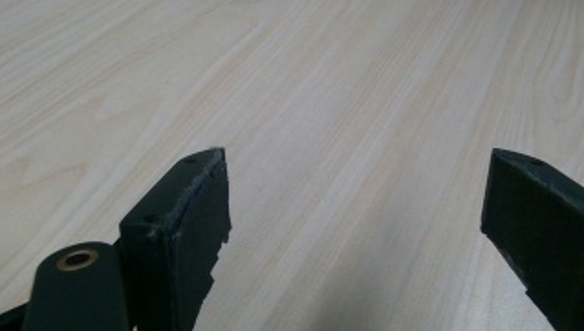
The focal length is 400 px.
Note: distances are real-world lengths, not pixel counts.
Input: Find the distance between pixel column 497, row 55 and pixel column 74, row 278.
Output: About 220 mm.
Input: I need to know: is pixel column 198, row 286 nearer the camera than pixel column 497, row 55 is?
Output: Yes.
Input: Is pixel column 39, row 28 at less than 420 mm from the camera?
Output: Yes.
Input: What distance separates pixel column 52, row 251 from the camera?
Output: About 146 mm.
